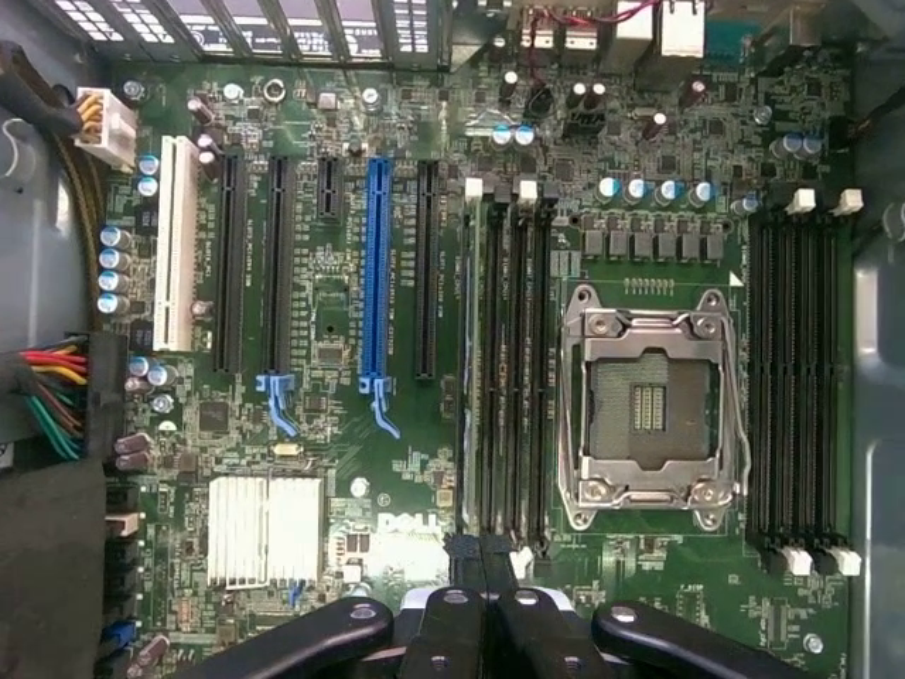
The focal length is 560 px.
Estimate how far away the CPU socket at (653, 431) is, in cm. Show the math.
True size ≈ 8.4 cm
Edge pixels: (653, 311), (653, 508)
Size in pixels = 508 - 311 = 197 px
Depth = focal length * true size / size in pixels = 560 * 8.4 / 197 = 23.9 cm
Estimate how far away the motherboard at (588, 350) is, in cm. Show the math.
True size ≈ 31.1 cm
Edge pixels: (130, 349), (850, 352)
Size in pixels = sqrt((850 - 130)^2 + (352 - 349)^2) = 720 px
Depth = focal length * true size / size in pixels = 560 * 31.1 / 720 = 24.2 cm
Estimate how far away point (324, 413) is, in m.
0.236
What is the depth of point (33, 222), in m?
0.205
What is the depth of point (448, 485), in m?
0.237
